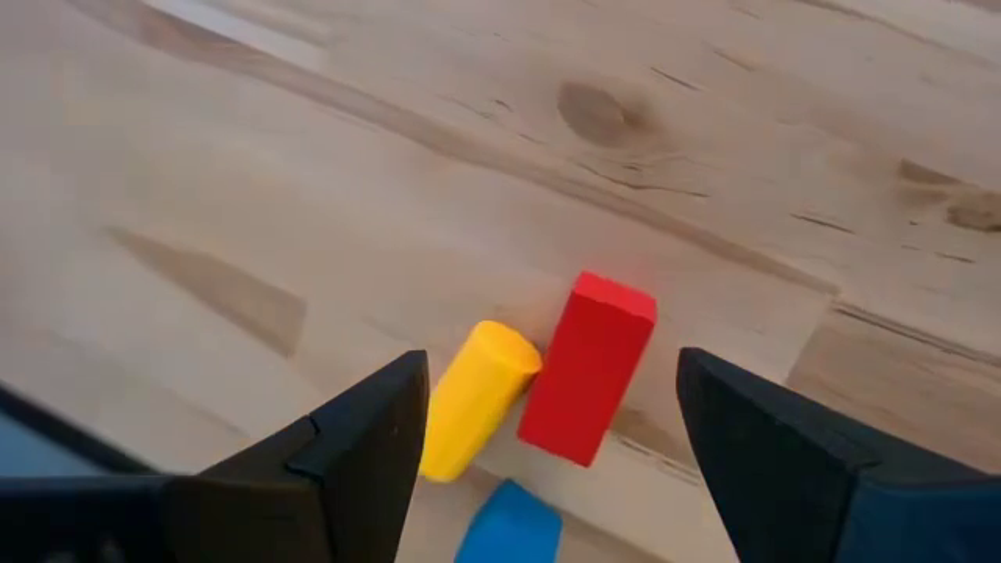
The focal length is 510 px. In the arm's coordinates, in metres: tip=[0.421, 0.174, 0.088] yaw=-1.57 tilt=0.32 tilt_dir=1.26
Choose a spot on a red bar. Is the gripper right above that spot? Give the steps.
Red bar: pixel (587, 368)
Spot straight below the gripper: (600, 291)
Gap right in the image: about -0.002 m
Gap up in the image: about -0.026 m
Image right, in the arm's axes = (cos(yaw), sin(yaw)) = (cos(-1.57), sin(-1.57)) = (0.001, -1.000)
Image up, in the arm's axes = (-sin(yaw), cos(yaw)) = (1.000, 0.001)
Move = gap right * image right + gap up * image up = -0.002 * (0.001, -1.000) + (-0.026) * (1.000, 0.001) = (-0.026, 0.002) m
Target = tip + move = (0.421, 0.174) + (-0.026, 0.002) = (0.395, 0.176) m
Length of the move = sqrt((-0.026)^2 + 0.002^2) = 0.026 m
Lined up (within 0.02 m)? 0.026 >= 0.02, so no
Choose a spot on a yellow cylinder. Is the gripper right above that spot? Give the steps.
Yellow cylinder: pixel (474, 398)
Spot straight below the gripper: (600, 291)
Gap right in the image: about -0.042 m
Gap up in the image: about -0.043 m
Image right, in the arm's axes = (cos(yaw), sin(yaw)) = (cos(-1.57), sin(-1.57)) = (0.001, -1.000)
Image up, in the arm's axes = (-sin(yaw), cos(yaw)) = (1.000, 0.001)
Move = gap right * image right + gap up * image up = -0.042 * (0.001, -1.000) + (-0.043) * (1.000, 0.001) = (-0.043, 0.042) m
Target = tip + move = (0.421, 0.174) + (-0.043, 0.042) = (0.378, 0.216) m
Length of the move = sqrt((-0.043)^2 + 0.042^2) = 0.060 m
Lined up (within 0.02 m)? 0.060 >= 0.02, so no
